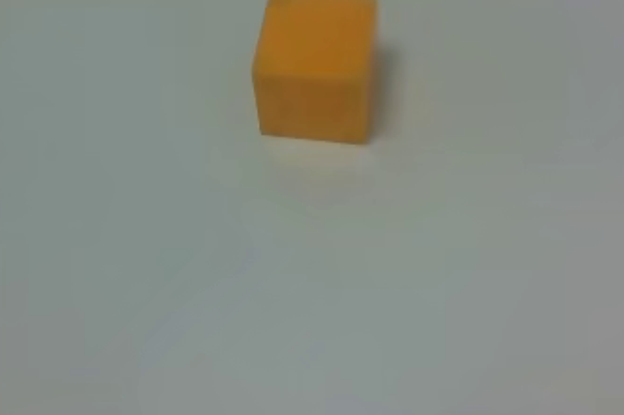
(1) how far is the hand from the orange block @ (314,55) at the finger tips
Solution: 28.2cm.
